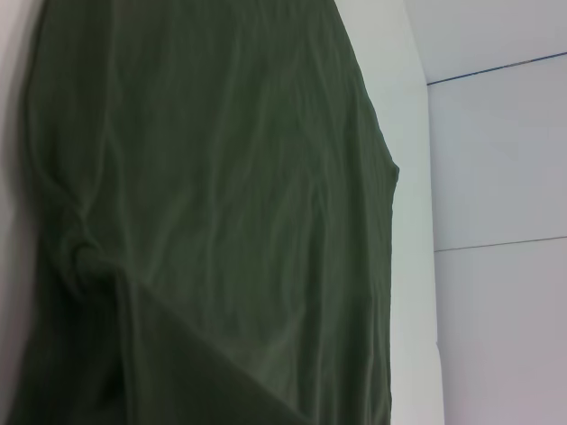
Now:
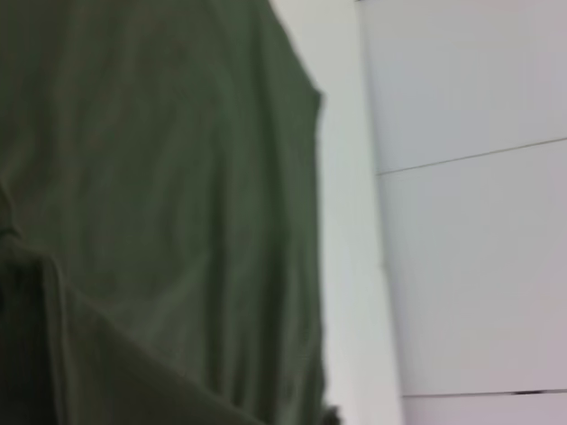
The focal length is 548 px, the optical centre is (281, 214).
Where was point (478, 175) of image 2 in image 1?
[541, 261]
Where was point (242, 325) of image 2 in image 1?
[328, 384]
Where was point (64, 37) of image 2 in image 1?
[217, 103]
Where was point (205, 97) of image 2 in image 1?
[308, 163]
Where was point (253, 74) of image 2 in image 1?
[345, 145]
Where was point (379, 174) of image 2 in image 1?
[438, 251]
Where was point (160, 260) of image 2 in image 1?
[270, 310]
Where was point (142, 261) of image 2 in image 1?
[257, 309]
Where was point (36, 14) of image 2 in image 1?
[201, 82]
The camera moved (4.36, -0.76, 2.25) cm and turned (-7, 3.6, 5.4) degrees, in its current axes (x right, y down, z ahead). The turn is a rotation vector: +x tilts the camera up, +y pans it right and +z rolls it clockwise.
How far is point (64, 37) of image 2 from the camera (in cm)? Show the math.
Same point in image 1: (217, 103)
Lens distortion: small
Corrected for the turn = (217, 103) rotated by (7, -3.6, -5.4) degrees = (165, 38)
Disparity in x = 165 - 64 = 101 px
Pixels from centre = 165 - 281 = -116 px
Depth = (focal length * move right - pixels from centre * move ahead) / disparity = (548 * 4.36 - (-116) * 2.25) / 101 = (2389.28 - (-261)) / 101 = 2650.28 / 101 = 26.2 cm
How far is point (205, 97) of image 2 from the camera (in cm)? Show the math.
Same point in image 1: (308, 163)
Lens distortion: small
Corrected for the turn = (308, 163) rotated by (7, -3.6, -5.4) degrees = (266, 94)
Disparity in x = 266 - 205 = 61 px
Pixels from centre = 266 - 281 = -15 px
Depth = (focal length * move right - pixels from centre * move ahead) / disparity = (548 * 4.36 - (-15) * 2.25) / 61 = (2389.28 - (-33.75)) / 61 = 2423.03 / 61 = 39.7 cm
